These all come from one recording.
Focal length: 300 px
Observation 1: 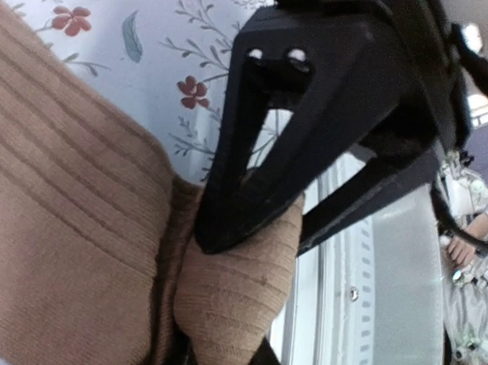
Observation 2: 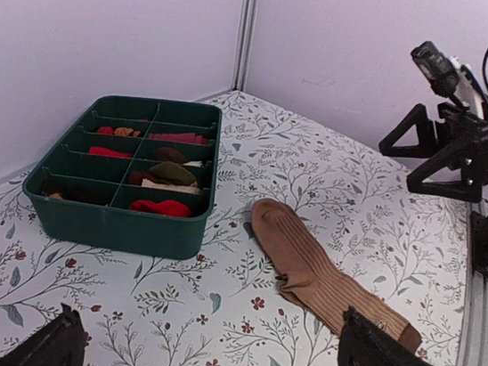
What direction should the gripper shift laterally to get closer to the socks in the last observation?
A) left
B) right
B) right
